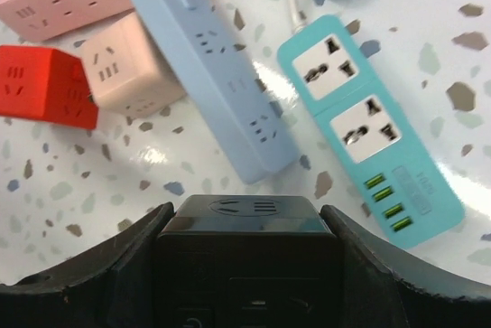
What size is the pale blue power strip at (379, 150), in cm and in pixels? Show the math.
Physical span ≈ 15.7 cm
Opposite edges: (302, 30), (434, 235)
Span in pixels = √((434 − 302)² + (235 − 30)²) = 244 px
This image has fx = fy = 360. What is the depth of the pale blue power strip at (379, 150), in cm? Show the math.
Distance = focal length × physical span ÷ span in pixels = 360 × 15.7 ÷ 244 = 23.2 cm
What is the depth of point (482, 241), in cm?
23.2
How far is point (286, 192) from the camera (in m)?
0.273
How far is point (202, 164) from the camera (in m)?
0.295
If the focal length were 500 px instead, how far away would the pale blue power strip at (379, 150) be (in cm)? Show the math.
Distance = focal length × physical span ÷ span in pixels = 500 × 15.7 ÷ 244 = 32.2 cm
